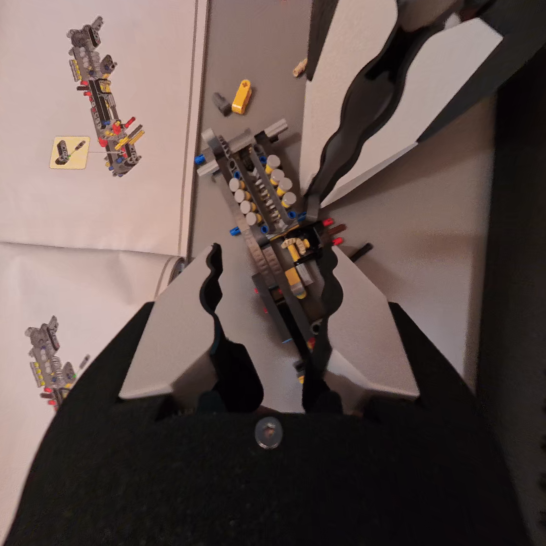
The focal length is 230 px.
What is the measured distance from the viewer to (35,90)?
7.59 inches

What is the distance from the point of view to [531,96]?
0.503 ft

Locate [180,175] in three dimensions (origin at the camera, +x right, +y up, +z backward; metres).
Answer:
(-0.073, 0.077, -0.181)

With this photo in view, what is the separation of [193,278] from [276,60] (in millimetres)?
194

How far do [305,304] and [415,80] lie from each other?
135mm

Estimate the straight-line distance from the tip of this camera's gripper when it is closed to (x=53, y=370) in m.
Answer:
0.187

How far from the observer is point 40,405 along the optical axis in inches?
6.87

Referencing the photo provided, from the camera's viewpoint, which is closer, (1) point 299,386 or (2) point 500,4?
(2) point 500,4

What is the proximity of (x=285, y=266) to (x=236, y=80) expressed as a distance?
6.18 inches

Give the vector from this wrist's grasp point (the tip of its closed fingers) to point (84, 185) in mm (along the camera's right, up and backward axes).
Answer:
(-152, 56, -32)

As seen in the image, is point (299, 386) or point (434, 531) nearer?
point (434, 531)

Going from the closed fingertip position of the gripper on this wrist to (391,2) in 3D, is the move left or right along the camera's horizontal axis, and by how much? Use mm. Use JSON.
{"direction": "right", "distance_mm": 46}

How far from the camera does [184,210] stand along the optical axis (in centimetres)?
17.9

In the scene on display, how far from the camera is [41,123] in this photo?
19.1 cm

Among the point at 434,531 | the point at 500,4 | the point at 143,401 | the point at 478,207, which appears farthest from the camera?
the point at 478,207

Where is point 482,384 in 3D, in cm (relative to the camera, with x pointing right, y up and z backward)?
(14.1, -7.5, -15.4)

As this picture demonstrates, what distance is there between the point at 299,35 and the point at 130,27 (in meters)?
0.140

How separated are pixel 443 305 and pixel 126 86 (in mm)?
302

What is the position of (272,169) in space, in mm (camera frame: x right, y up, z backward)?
(-1, 66, -147)

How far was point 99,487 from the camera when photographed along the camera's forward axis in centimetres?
4.2

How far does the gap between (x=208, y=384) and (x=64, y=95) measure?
268 mm

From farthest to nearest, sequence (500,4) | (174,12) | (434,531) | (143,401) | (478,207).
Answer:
(174,12), (478,207), (500,4), (143,401), (434,531)

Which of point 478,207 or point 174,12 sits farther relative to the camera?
point 174,12

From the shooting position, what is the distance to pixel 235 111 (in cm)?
18.0

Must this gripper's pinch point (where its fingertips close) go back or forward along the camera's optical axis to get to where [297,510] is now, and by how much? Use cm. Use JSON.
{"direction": "back", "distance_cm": 11.3}

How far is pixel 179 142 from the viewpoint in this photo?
183mm

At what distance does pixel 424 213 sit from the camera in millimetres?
170
